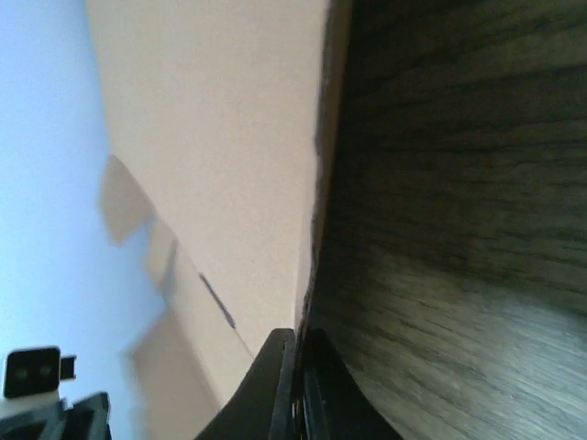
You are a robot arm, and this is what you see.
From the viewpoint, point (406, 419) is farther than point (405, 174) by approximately 29 mm.
